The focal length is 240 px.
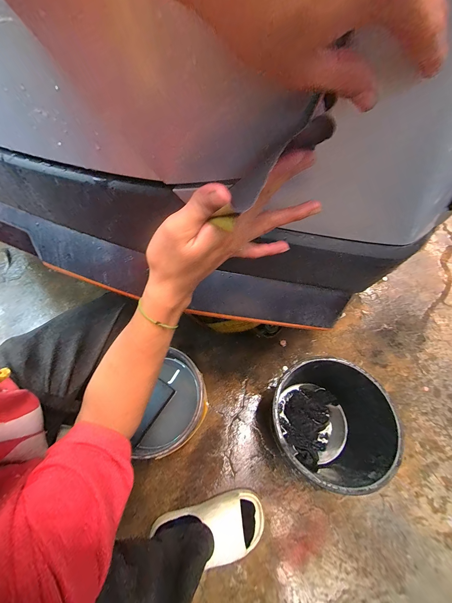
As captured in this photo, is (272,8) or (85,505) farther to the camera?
(85,505)

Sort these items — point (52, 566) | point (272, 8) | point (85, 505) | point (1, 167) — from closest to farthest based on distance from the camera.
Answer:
point (272, 8)
point (52, 566)
point (85, 505)
point (1, 167)

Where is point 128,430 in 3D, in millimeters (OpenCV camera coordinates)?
(-120, 160, 291)

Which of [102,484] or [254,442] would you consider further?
[254,442]

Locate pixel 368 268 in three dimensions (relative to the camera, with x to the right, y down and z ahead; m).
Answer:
(0.207, -0.048, 0.344)

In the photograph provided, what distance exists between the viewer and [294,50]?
0.387ft

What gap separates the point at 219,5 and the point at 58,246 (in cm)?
34.1

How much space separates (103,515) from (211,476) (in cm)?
47.7

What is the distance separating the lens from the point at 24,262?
0.951 metres

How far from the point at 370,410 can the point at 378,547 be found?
310mm

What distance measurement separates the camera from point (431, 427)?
2.271 ft

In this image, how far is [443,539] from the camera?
584 mm

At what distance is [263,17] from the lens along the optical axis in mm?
107

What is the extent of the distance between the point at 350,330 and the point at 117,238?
806 mm

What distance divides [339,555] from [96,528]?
2.140 feet

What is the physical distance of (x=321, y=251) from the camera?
0.315 metres

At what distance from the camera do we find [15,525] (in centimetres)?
19.4

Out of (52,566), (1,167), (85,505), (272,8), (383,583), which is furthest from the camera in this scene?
(383,583)

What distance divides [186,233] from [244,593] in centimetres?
79.2

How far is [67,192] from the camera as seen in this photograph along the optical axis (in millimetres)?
277

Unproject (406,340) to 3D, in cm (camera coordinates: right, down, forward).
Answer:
(62.6, 13.6, 81.9)

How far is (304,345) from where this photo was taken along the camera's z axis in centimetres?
79.6

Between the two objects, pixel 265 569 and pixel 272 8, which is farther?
pixel 265 569
